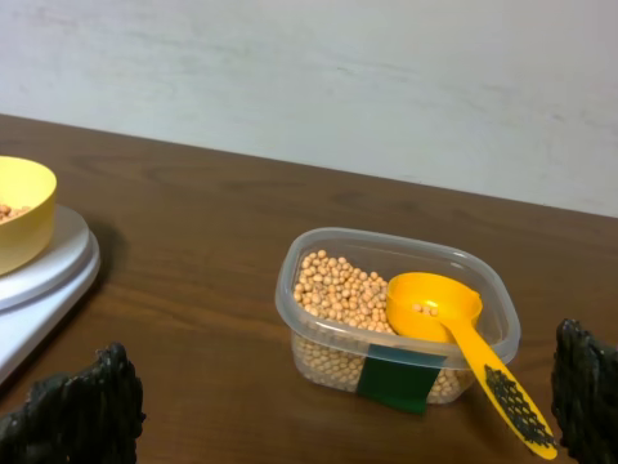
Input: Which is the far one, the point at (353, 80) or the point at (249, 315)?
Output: The point at (353, 80) is farther.
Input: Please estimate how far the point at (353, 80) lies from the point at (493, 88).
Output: That's roughly 18.5 centimeters.
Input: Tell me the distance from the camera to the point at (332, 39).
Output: About 52.8 centimeters.
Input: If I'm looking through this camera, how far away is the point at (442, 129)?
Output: Its depth is about 56.7 centimeters.
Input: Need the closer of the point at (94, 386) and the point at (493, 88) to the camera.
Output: It looks like the point at (94, 386) is nearer.
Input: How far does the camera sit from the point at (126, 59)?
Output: Roughly 57.0 centimeters from the viewpoint.
